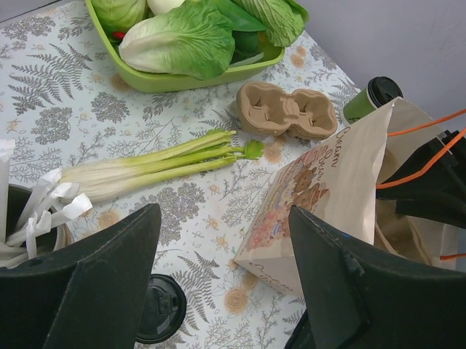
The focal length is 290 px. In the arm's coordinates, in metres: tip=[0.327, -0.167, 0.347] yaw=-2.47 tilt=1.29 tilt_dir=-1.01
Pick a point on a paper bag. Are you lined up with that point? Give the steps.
Paper bag: pixel (358, 149)
Where the gripper would land if it went straight down: (145, 265)
Gap right in the image ≈ 0.168 m
Gap up in the image ≈ 0.099 m
Image right, in the arm's axes = (cos(yaw), sin(yaw)) = (cos(-2.47), sin(-2.47)) = (-0.783, -0.622)
Image up, in the arm's axes = (-sin(yaw), cos(yaw)) = (0.622, -0.783)
Move = gap right × image right + gap up × image up = 0.168 × (-0.783, -0.622) + 0.099 × (0.622, -0.783) = (-0.070, -0.182) m
New position = tip + move = (0.327, -0.167) + (-0.070, -0.182) = (0.257, -0.349) m
Length of the move = √((-0.070)² + (-0.182)²) = 0.195 m
Lined up (within 0.02 m)? 0.195 ≥ 0.02, so no
